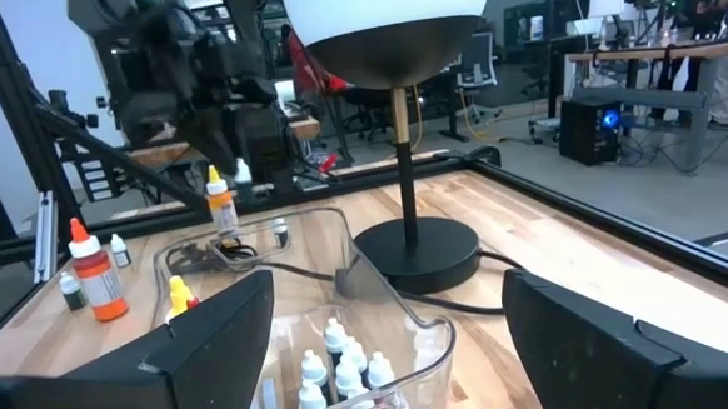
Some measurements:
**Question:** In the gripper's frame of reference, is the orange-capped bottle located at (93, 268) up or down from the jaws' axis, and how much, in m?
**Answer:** The up/down offset of the orange-capped bottle located at (93, 268) from the tool axis, in gripper coordinates, is 0.141 meters down.

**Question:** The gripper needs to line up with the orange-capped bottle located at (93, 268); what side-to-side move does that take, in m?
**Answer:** Centering the tool tip on the orange-capped bottle located at (93, 268) calls for a sideways translation of 0.303 meters left.

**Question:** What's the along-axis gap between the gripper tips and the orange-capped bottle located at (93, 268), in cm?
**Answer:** For the fingertips to be even with the orange-capped bottle located at (93, 268), the arm must advance 29.8 centimeters.

